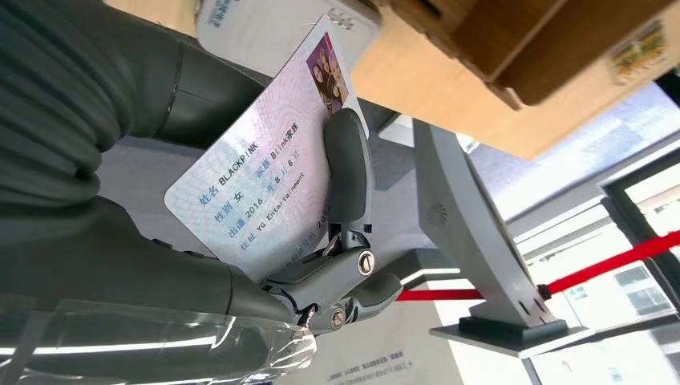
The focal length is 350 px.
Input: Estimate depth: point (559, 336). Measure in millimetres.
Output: 1090
